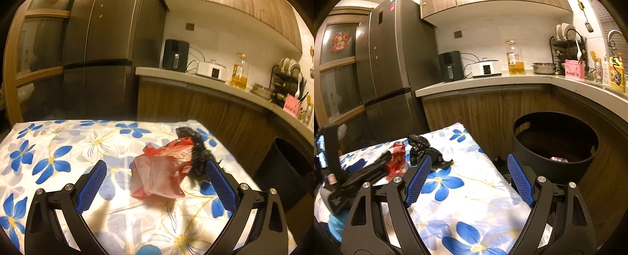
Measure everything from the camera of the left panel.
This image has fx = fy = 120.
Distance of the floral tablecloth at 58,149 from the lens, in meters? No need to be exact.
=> Its depth is about 0.20 m.
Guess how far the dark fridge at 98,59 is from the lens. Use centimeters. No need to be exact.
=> Maybe 63 cm.
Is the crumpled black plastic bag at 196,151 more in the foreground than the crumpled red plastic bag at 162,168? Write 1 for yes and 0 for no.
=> 0
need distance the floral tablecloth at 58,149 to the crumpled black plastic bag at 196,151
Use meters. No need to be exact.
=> It's about 0.28 m.
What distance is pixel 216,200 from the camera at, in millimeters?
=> About 154 mm.
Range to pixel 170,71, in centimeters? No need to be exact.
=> Close to 68 cm.
